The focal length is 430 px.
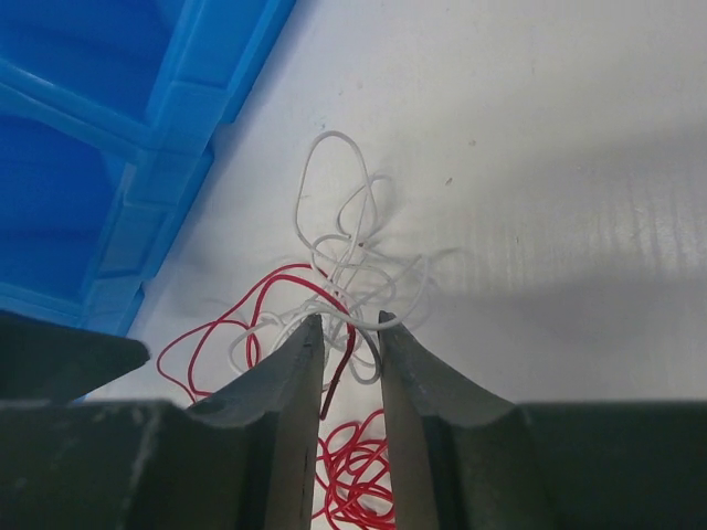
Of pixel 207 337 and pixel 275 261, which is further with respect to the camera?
pixel 207 337

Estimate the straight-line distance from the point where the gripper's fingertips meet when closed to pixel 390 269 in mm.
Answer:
49

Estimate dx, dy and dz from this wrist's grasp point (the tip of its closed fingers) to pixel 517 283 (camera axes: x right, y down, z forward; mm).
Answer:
(60, -13, 5)

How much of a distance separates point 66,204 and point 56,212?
0.041 feet

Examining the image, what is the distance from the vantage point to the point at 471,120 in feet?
0.536

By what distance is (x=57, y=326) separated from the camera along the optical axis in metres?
0.227

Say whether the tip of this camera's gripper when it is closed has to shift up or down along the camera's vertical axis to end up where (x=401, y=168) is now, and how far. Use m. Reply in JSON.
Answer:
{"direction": "up", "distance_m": 0.062}

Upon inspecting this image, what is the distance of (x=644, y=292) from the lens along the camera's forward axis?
0.129m

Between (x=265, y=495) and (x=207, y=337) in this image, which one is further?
(x=207, y=337)

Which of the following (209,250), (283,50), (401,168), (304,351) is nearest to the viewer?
(304,351)

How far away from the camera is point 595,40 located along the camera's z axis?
135mm

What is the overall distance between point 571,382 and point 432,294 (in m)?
0.060

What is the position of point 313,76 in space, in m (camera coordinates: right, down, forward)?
(-0.021, -0.099, 0.218)

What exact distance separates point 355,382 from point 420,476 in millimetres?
148

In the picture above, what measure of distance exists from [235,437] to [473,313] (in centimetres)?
13.5

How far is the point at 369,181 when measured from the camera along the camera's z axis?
19.7cm

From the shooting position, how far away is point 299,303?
23.2 cm

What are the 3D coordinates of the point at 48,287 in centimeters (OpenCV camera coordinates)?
(-20.9, 1.1, 29.1)

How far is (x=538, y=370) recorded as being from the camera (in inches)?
5.94

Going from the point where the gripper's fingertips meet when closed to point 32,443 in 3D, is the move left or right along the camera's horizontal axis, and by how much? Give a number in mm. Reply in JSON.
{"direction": "left", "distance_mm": 23}

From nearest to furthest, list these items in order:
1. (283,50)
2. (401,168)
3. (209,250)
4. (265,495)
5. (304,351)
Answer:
(265,495)
(304,351)
(401,168)
(283,50)
(209,250)

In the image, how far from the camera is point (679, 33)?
121 millimetres

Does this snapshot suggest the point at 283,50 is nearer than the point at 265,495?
No

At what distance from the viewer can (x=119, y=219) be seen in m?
0.256

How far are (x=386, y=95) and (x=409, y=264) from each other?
0.247ft

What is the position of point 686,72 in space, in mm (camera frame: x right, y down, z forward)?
(94, -56, 120)

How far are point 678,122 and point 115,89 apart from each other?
9.53 inches
